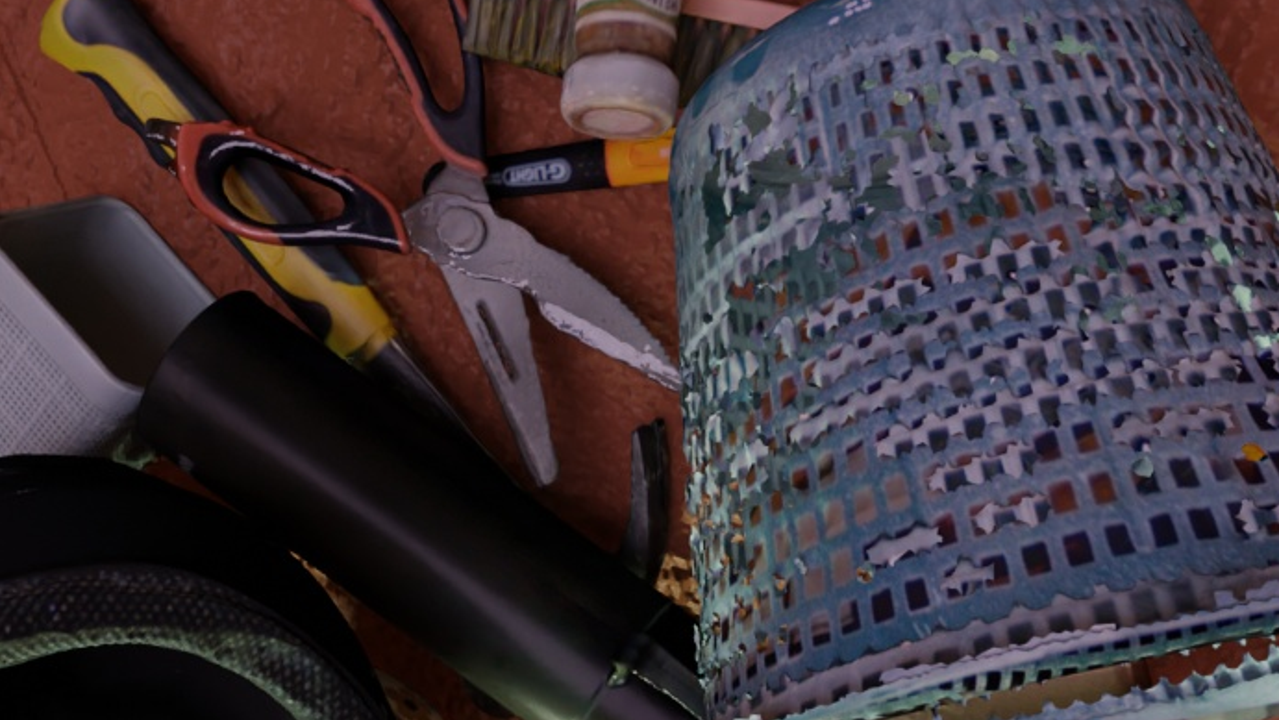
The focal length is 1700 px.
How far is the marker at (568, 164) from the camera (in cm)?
60.3
